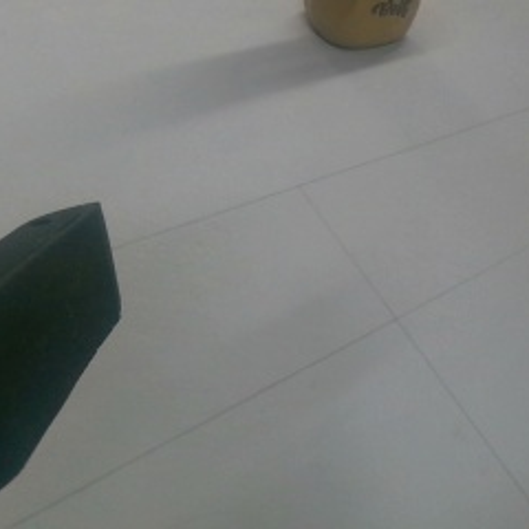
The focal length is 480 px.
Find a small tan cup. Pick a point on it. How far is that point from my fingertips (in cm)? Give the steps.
Where the fingertips would meet: pixel (343, 243), depth ≈ 10.8 cm
Small tan cup: pixel (355, 23), depth ≈ 33.1 cm
Forward = object depth - fingertip depth = 33.1 - 10.8 = 22.3 cm
Right of the fingertips ≈ 1.9 cm
Down from the fingertips ≈ -16.3 cm
Total distance = √(forward² + right² + down²) = √(22.3² + 1.9² + (-16.3)²) = 27.7 cm
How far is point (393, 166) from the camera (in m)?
0.292
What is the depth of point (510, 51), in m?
0.396
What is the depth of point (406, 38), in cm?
37.7
